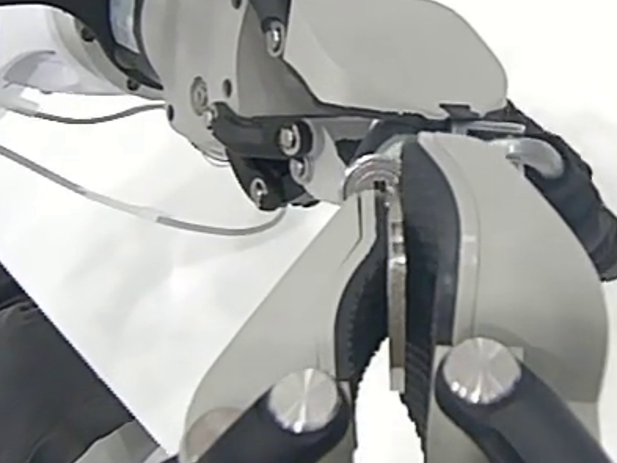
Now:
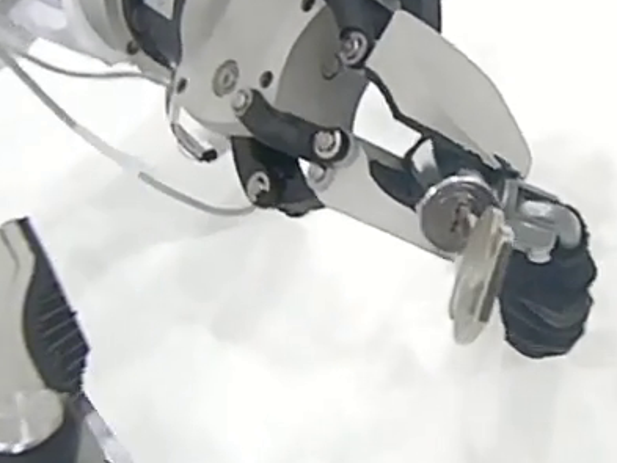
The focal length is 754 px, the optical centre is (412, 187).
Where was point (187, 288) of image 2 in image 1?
[227, 309]
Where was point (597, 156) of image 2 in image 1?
[612, 119]
